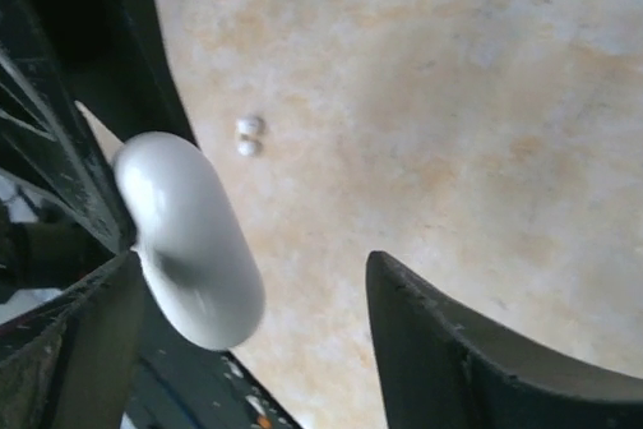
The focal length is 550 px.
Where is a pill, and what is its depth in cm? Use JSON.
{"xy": [192, 238], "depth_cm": 14.4}
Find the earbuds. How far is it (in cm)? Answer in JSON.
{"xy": [246, 146], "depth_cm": 39.1}
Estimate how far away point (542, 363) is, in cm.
7.7
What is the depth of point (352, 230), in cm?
33.2
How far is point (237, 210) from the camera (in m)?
0.403
